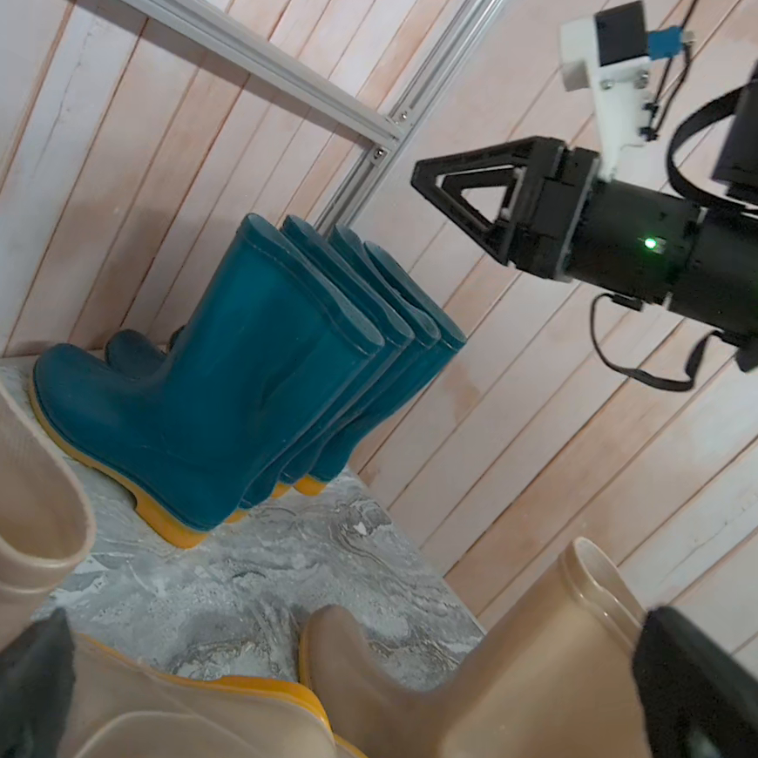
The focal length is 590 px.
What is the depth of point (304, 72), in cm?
61.9
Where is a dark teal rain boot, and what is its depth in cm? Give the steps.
Pixel: (180, 431)
Edge pixels: (102, 472), (303, 257)
Apparent size = √((303 − 102)² + (472 − 257)²) = 294 px
Actual size ≈ 25.5 cm
Depth = focal length × actual size ÷ apparent size = 590 × 25.5 ÷ 294 = 51.2 cm
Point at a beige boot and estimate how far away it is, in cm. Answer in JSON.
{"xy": [523, 736], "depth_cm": 39.2}
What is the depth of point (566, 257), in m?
0.304
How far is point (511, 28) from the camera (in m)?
0.780
